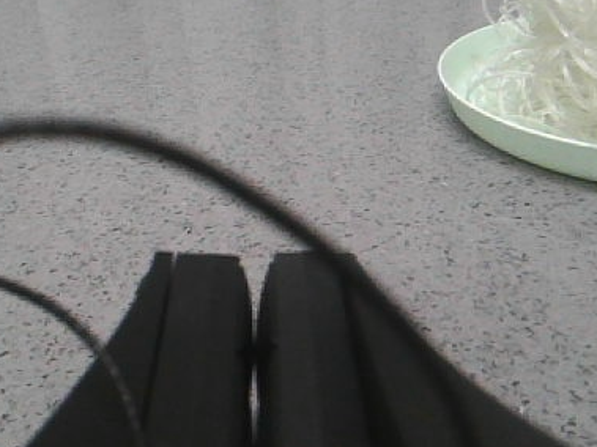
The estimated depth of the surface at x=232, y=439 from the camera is 8cm.
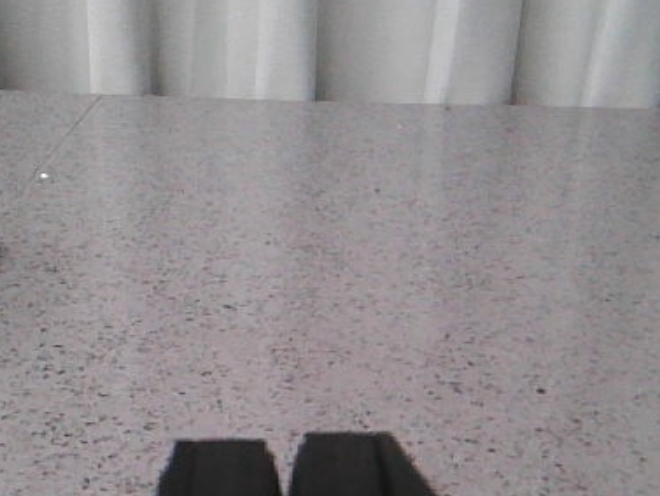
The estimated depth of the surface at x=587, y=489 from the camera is 27cm.
